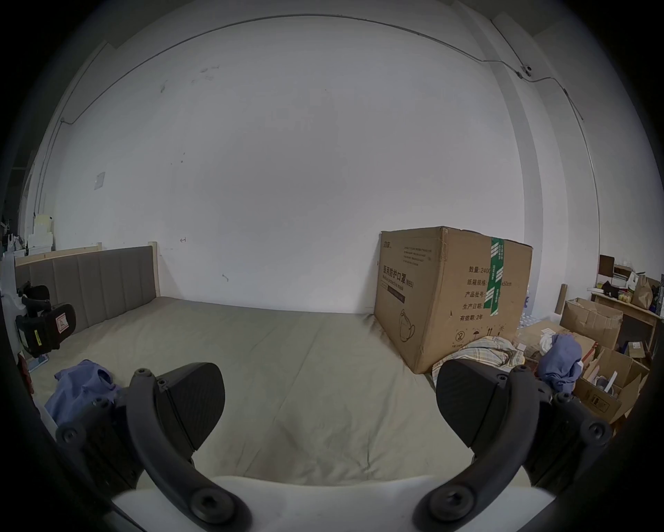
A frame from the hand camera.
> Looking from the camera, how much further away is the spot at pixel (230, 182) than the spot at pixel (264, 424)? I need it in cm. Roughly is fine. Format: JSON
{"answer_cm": 67}
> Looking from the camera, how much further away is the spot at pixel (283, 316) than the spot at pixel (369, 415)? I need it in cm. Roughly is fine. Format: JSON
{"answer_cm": 62}
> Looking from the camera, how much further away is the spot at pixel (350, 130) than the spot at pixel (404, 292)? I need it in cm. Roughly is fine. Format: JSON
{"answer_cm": 25}
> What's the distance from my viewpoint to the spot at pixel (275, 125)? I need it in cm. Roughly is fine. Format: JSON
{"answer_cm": 98}
